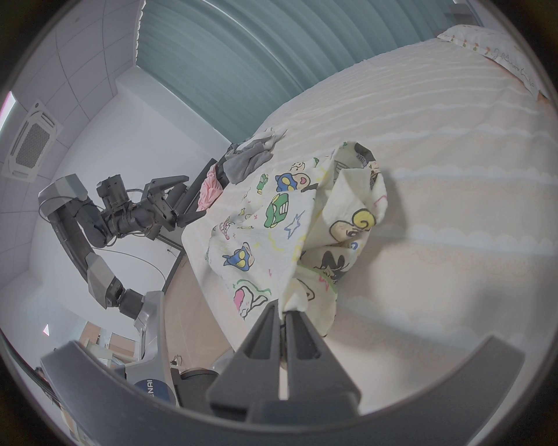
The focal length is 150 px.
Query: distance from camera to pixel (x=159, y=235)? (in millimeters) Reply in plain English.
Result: The depth of pixel (x=159, y=235) is 1931mm.
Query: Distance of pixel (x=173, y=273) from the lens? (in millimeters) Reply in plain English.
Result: In this image, the depth of pixel (x=173, y=273) is roughly 2262mm.
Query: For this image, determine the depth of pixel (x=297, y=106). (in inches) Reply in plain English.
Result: From the lens, pixel (x=297, y=106) is about 29.2in away.
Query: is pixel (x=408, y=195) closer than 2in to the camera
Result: No.
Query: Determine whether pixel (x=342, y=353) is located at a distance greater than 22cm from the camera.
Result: No.
